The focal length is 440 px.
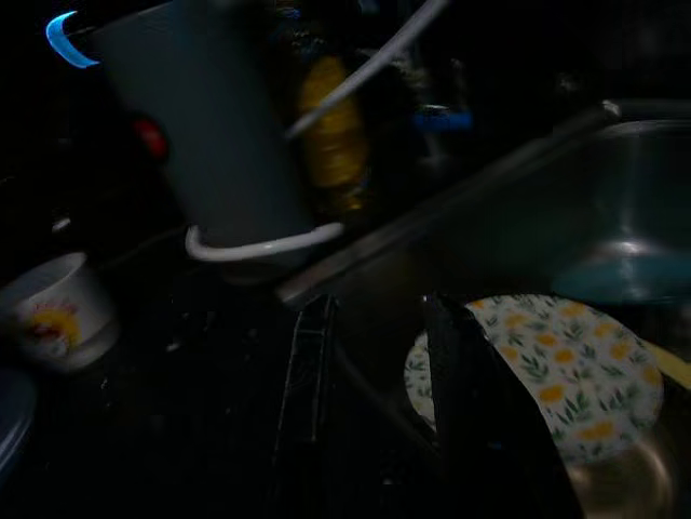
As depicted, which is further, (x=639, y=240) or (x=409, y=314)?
(x=639, y=240)

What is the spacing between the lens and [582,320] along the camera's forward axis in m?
0.388

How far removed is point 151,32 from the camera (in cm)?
32.3

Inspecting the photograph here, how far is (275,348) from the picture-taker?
346 millimetres

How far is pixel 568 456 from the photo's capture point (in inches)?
11.41

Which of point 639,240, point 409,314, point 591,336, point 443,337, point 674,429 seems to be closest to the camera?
point 443,337

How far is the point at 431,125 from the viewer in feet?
1.685

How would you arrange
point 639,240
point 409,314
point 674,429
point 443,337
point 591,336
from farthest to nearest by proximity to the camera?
1. point 639,240
2. point 409,314
3. point 591,336
4. point 674,429
5. point 443,337

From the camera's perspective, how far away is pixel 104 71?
1.124ft

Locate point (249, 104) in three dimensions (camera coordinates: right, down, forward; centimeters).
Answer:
(-8.2, -13.0, 37.4)

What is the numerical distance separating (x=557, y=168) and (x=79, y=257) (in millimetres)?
544

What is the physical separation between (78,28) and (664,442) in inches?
21.80

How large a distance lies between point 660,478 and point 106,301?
45.6 centimetres

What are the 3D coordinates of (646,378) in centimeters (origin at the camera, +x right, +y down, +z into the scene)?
(22.0, 9.0, 31.9)

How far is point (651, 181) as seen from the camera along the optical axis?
54.8 cm

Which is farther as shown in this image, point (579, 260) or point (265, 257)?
point (579, 260)

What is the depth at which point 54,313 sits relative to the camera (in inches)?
14.61

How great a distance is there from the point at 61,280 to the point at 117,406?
4.74 inches

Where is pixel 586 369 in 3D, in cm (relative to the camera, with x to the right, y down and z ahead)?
(19.1, 9.0, 34.6)

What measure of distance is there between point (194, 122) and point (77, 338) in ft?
0.708

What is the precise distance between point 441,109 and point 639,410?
13.80 inches

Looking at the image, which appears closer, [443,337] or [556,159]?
[443,337]

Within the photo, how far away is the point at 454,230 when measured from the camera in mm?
504
